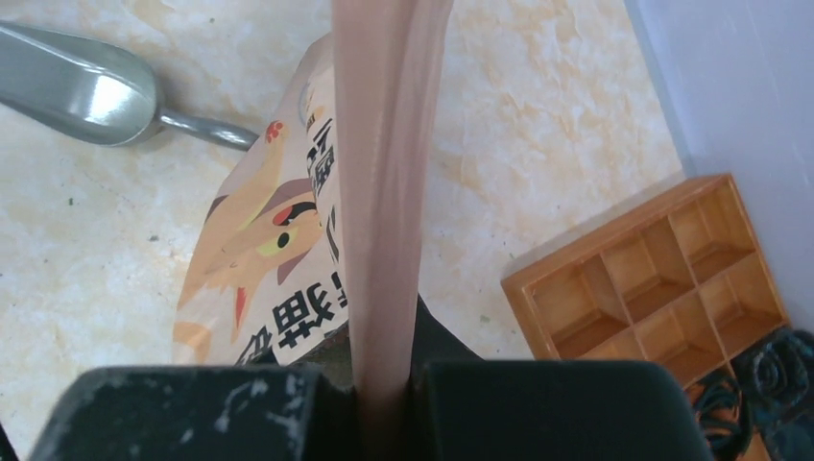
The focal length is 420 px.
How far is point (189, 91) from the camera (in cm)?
36.7
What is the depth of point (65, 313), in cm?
34.9
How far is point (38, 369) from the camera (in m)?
0.34
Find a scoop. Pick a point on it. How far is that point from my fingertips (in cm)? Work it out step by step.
Where the fingertips would meet: at (396, 290), depth ≈ 14.9 cm
Scoop: at (77, 82), depth ≈ 34.4 cm
Ahead = object depth − fingertip depth = 34.4 − 14.9 = 19.5 cm
Right of the fingertips ≈ -27.3 cm
Down from the fingertips ≈ -14.7 cm
Total distance = √(ahead² + right² + down²) = √(19.5² + (-27.3)² + (-14.7)²) = 36.6 cm
